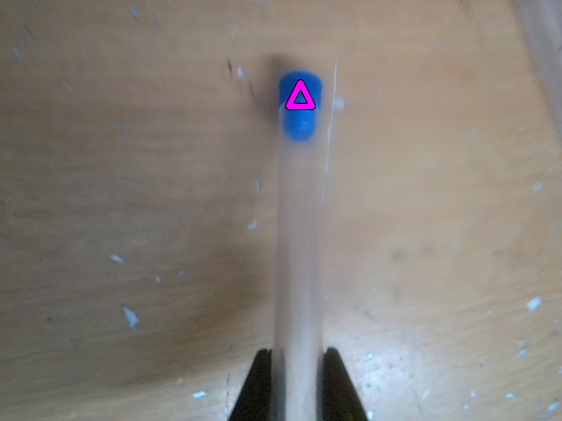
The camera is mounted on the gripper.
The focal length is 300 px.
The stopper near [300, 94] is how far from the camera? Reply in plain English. Roughly 105 millimeters.
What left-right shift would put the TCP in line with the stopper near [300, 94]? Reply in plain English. For the stopper near [300, 94]: 3 millimeters to the right.
